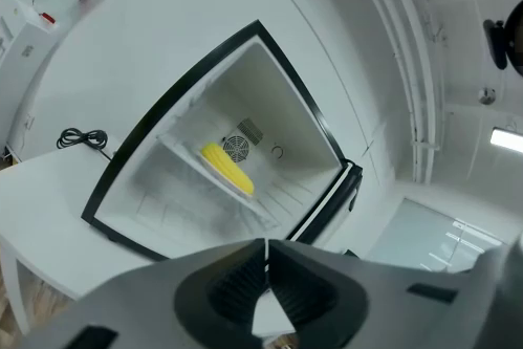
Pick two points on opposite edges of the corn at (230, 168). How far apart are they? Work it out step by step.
Real span: about 15.0 cm
Edge pixels: (205, 145), (253, 190)
Apparent span = sqrt((253 - 205)^2 + (190 - 145)^2) = 66 px
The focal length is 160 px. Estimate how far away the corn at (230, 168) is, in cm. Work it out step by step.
Distance from the camera = focal length * real span / apparent span = 160 * 15.0 / 66 = 36.4 cm
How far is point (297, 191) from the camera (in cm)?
43.9
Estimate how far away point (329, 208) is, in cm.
36.5
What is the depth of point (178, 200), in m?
0.413
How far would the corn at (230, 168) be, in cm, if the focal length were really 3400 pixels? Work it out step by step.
Distance from the camera = focal length * real span / apparent span = 3400 * 15.0 / 66 = 772.7 cm
